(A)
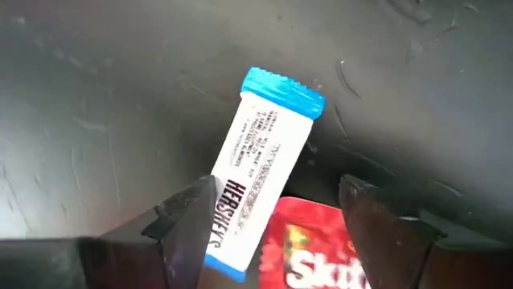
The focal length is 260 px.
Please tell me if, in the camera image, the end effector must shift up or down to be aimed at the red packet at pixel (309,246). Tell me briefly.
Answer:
The answer is down.
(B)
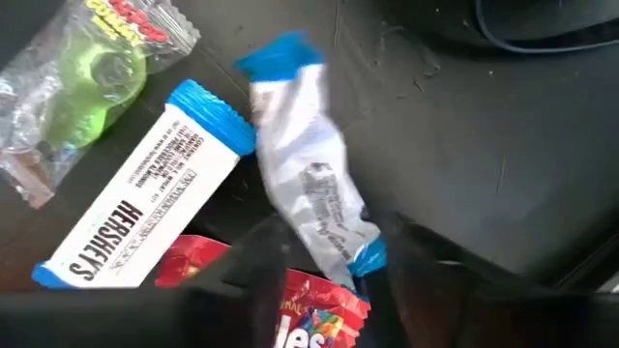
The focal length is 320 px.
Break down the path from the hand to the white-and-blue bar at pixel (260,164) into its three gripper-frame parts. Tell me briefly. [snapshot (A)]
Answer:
It's 1 centimetre left, 1 centimetre up and 0 centimetres back.
